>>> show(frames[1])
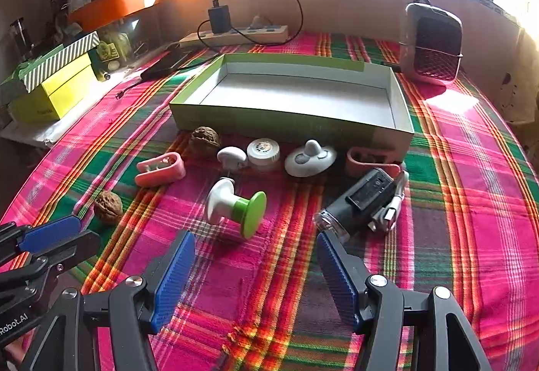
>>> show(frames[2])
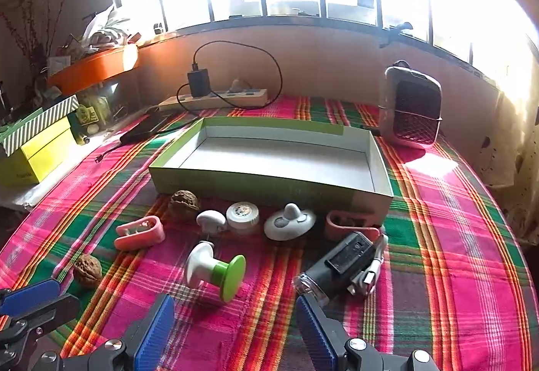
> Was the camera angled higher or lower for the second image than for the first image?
higher
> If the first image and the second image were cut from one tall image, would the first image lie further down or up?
down
